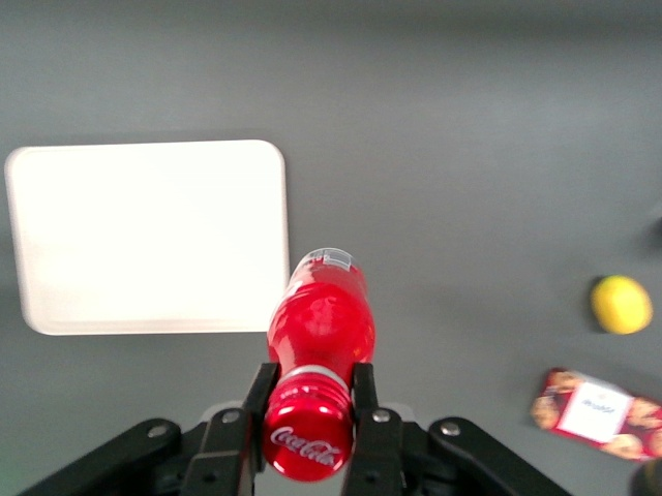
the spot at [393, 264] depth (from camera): 512 mm
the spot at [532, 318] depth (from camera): 524 mm
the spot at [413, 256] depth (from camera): 512 mm
